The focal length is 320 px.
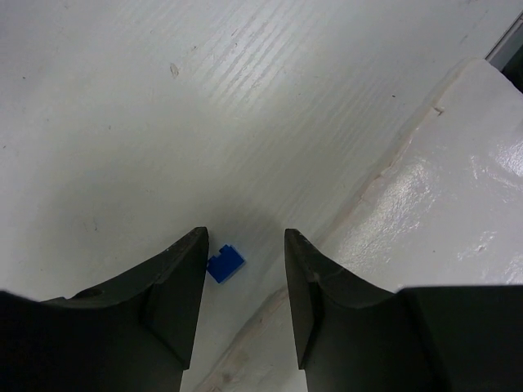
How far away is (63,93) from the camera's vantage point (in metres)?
0.154

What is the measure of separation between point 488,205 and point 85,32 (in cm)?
21.8

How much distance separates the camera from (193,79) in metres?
0.157

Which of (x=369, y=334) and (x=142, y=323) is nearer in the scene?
(x=369, y=334)

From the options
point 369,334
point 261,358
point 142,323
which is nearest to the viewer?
point 369,334

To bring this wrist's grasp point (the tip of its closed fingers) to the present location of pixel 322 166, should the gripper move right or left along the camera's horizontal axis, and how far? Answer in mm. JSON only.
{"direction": "right", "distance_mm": 35}

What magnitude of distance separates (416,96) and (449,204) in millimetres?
57

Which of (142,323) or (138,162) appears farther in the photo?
(138,162)

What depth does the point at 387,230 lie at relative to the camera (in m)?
0.157

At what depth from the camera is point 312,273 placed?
0.295 feet

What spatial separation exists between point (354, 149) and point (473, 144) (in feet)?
0.200

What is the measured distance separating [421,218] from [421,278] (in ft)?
0.096

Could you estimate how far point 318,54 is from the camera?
0.160 meters

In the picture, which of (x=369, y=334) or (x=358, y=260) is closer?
(x=369, y=334)

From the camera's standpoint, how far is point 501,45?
0.540 feet

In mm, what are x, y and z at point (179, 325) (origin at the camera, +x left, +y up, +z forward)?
(26, -39, 99)

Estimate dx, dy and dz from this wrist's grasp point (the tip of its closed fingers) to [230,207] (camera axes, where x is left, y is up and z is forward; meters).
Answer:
(0.010, 0.013, 0.006)

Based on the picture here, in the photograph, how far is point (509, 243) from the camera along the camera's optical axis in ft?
0.520

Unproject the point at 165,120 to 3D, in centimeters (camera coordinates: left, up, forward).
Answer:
(4.8, 3.9, 15.6)

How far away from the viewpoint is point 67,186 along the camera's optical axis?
0.152 metres

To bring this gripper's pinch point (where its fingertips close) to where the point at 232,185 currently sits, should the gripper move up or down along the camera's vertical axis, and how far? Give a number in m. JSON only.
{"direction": "up", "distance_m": 0.024}

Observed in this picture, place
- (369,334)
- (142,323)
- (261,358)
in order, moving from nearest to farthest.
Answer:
(369,334), (142,323), (261,358)

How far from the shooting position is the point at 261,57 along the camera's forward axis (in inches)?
6.25

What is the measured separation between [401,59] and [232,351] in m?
0.168

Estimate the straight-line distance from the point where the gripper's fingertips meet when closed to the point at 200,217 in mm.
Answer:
26

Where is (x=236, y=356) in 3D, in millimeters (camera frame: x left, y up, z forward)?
(13, -75, 152)

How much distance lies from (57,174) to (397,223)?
0.167 meters
